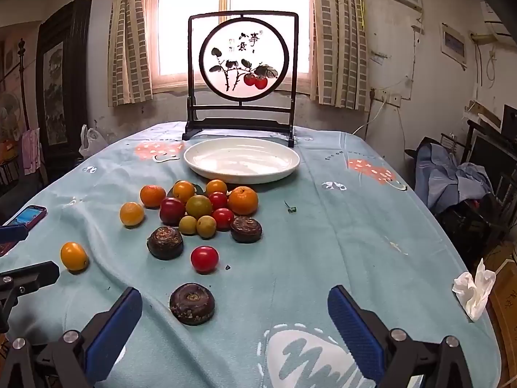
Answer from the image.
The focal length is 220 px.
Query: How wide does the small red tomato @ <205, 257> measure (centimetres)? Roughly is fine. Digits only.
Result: 3
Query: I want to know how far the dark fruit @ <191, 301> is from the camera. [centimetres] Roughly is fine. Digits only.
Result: 20
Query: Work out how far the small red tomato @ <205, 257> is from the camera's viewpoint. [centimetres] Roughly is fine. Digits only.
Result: 24
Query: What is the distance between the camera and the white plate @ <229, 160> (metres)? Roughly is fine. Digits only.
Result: 0.52
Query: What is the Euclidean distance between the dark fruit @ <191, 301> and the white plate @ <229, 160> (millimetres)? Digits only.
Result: 393
